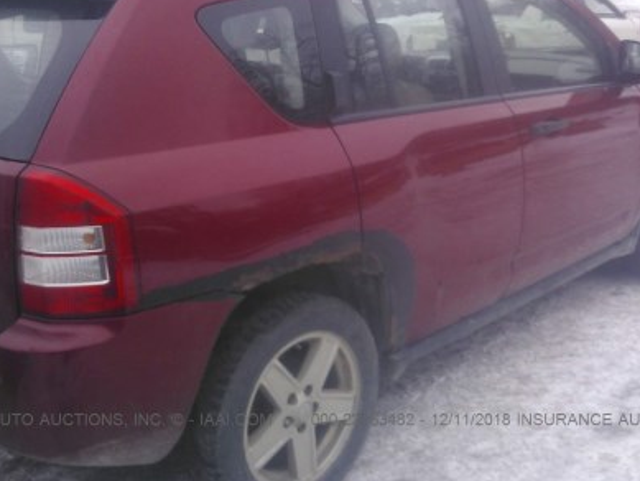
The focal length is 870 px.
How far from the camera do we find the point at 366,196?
279 cm

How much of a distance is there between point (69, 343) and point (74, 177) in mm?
426

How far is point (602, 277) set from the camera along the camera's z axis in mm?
5004

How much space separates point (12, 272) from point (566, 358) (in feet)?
8.68

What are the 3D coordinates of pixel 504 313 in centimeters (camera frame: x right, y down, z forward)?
(78, 31, 368)

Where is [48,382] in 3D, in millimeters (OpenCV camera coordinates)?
(-701, 367, 2228)

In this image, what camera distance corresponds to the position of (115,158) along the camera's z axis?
2.25 meters

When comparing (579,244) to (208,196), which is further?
(579,244)

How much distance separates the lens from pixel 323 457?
296 centimetres

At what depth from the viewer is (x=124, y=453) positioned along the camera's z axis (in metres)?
2.43

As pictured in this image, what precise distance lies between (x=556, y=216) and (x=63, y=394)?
91.2 inches

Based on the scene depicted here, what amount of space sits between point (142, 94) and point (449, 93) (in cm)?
135

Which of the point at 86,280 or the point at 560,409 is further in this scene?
the point at 560,409

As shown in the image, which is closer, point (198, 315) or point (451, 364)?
point (198, 315)

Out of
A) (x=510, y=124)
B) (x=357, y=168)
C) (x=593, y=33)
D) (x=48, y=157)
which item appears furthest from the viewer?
(x=593, y=33)

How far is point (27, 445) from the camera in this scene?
235 cm

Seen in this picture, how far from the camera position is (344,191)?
2.72 meters

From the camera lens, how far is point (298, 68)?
274 cm

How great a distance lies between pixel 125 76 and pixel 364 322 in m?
1.16

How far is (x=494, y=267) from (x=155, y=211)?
1.66 m

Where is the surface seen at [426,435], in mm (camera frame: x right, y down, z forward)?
(410, 749, 3359)

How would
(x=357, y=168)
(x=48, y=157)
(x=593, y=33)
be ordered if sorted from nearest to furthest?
1. (x=48, y=157)
2. (x=357, y=168)
3. (x=593, y=33)

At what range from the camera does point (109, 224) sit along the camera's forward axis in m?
2.19
